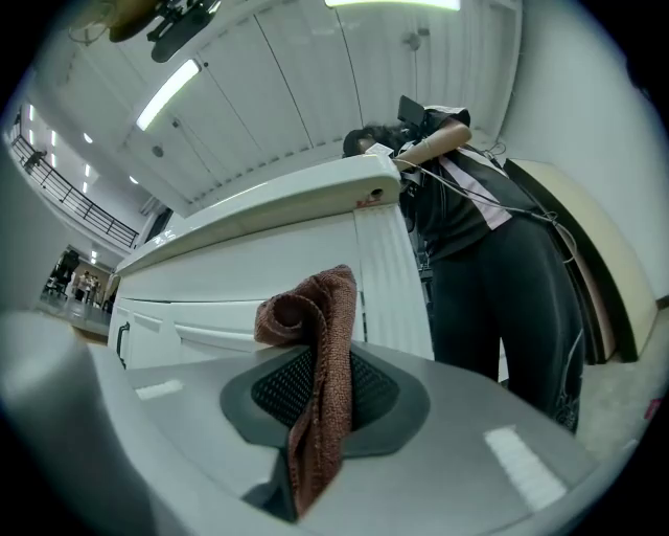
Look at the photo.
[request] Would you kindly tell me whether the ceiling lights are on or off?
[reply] The ceiling lights are on.
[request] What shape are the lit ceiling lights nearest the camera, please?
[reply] Long, narrow strips
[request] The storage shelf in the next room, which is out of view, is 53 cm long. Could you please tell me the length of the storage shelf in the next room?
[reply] 53 cm
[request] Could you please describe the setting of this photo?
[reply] It is a large indoor space with a high white ceiling and bright strip lights.
[request] From this vantage point, how far off is the rust-brown cloth at [326, 336] in cm?
[reply] 8.9
